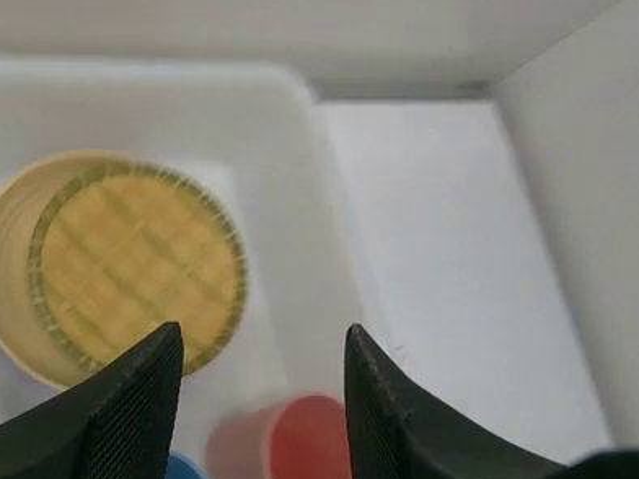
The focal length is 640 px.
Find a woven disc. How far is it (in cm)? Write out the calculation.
Pixel: (134, 250)
Endpoints: (28, 262), (244, 269)
Span in the image = sqrt((244 - 28)^2 + (269 - 262)^2) = 216 px
True span: about 17.4 cm
Depth = focal length * true span / span in the image = 640 * 17.4 / 216 = 51.6 cm
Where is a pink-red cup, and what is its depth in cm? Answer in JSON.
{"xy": [279, 457], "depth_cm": 44.9}
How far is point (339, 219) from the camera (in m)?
0.522
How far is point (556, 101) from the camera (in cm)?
83.3
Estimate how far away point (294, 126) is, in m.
0.544
